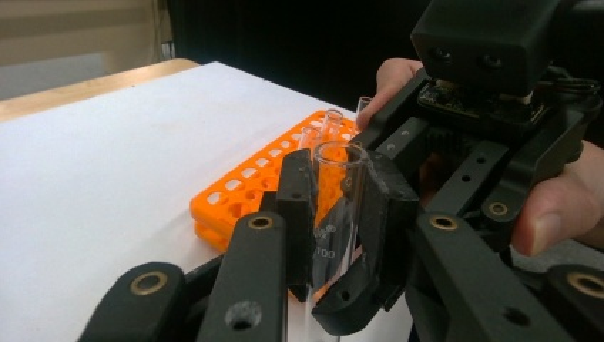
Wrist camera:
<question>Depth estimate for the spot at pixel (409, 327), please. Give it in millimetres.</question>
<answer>about 241 mm</answer>
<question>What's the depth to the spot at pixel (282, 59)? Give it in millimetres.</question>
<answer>about 1304 mm</answer>
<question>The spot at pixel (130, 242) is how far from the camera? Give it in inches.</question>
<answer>about 10.4 in</answer>
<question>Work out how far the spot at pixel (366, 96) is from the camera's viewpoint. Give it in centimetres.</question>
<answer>about 114.7 cm</answer>
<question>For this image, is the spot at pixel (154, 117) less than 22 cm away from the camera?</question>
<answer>no</answer>
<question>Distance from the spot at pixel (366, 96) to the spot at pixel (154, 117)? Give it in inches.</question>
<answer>about 34.1 in</answer>
